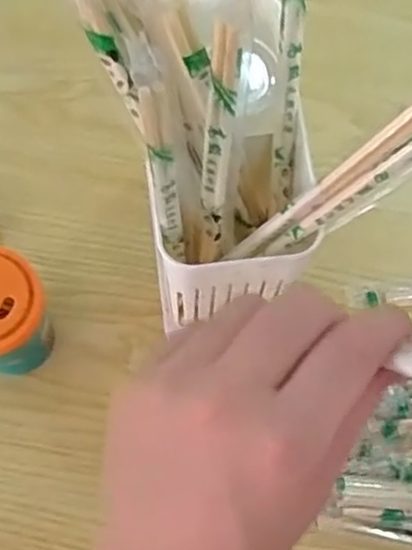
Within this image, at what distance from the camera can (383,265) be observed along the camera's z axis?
1.483 ft

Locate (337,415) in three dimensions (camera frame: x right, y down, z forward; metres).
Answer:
(0.043, 0.047, 0.223)

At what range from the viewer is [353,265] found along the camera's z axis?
0.453 m

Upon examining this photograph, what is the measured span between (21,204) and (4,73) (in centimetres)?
10.2

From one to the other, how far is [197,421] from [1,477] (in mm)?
216

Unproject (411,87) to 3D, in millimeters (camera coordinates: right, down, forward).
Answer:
(144, -128, 517)

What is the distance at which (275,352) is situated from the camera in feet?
0.750

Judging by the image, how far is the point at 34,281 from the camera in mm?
369

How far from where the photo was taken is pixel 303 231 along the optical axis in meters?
0.316

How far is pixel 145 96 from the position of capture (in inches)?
11.69

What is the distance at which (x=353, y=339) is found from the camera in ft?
0.754

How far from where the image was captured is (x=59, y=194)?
46.7cm

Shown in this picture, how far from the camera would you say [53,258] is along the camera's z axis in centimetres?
45.0

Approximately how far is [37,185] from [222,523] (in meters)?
0.311

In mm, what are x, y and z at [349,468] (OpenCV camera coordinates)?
(85, 114, 393)
